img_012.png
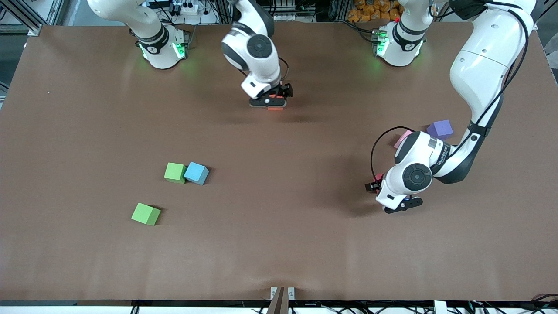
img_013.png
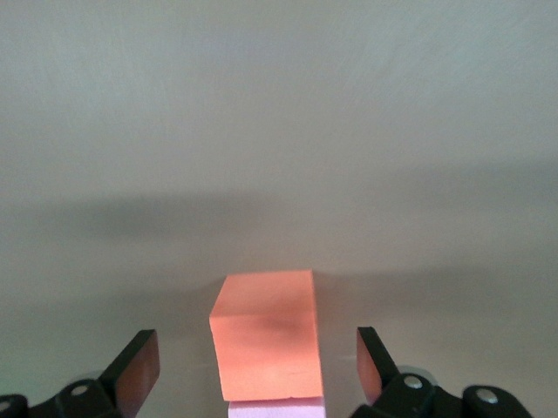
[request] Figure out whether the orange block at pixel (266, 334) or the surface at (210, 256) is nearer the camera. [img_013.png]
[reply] orange block at pixel (266, 334)
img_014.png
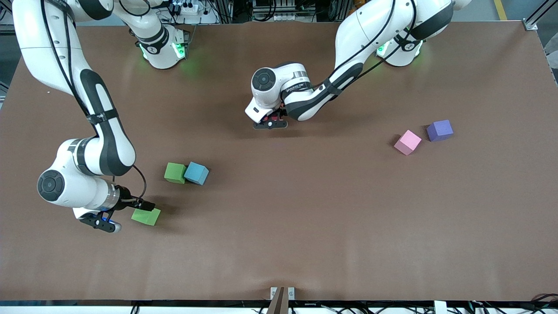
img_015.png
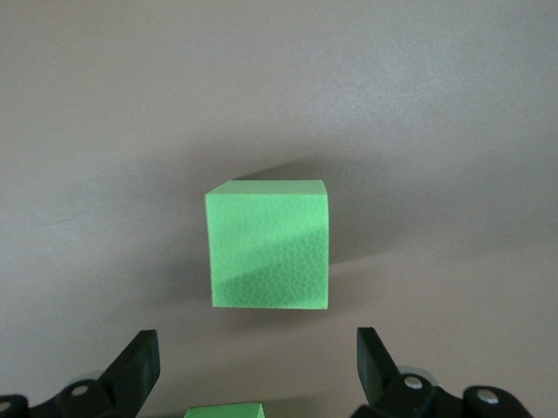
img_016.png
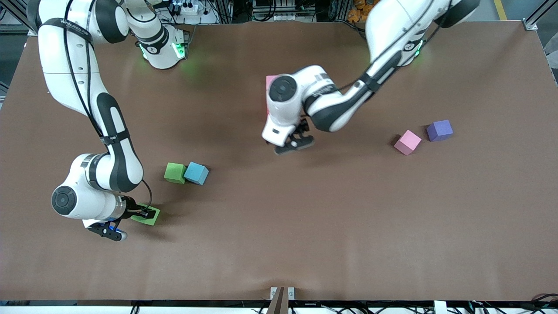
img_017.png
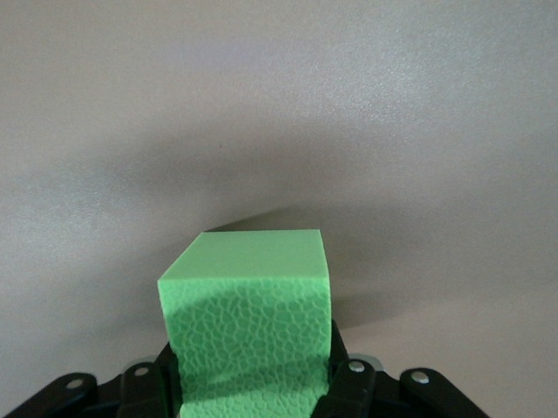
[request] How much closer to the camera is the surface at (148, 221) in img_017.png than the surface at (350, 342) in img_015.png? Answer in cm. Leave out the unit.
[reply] 7
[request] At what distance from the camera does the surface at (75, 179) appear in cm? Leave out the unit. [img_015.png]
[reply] 23
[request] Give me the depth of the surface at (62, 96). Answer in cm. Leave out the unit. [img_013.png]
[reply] 23
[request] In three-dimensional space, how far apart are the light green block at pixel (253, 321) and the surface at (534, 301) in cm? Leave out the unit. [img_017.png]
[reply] 15
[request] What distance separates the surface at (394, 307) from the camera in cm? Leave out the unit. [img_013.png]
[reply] 25
